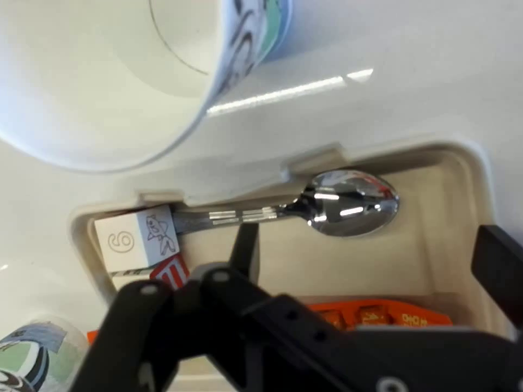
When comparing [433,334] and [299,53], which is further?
[299,53]

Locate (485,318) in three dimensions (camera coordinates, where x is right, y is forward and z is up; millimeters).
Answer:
(121, 208, -66)

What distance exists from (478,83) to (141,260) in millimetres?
188

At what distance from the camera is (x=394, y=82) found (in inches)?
7.15

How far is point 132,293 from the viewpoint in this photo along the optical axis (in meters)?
0.108

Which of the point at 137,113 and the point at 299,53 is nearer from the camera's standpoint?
the point at 137,113

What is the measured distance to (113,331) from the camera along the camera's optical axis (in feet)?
0.310

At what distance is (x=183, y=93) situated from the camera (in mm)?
164

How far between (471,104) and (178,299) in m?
0.150

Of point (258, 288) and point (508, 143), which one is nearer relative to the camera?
point (258, 288)

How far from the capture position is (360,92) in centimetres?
18.9

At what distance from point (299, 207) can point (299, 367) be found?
5.22 inches

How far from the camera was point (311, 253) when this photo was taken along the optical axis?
22.9 centimetres

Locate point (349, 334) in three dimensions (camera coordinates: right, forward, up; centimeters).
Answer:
(2.1, 9.2, -3.2)

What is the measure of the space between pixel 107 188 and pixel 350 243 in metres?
0.155

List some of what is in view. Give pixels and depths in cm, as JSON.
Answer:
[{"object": "shallow beige tray", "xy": [465, 218], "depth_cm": 19.4}, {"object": "orange strip", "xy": [393, 311], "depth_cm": 21.9}]

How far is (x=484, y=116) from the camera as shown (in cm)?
17.5

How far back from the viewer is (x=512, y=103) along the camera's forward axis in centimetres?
16.9
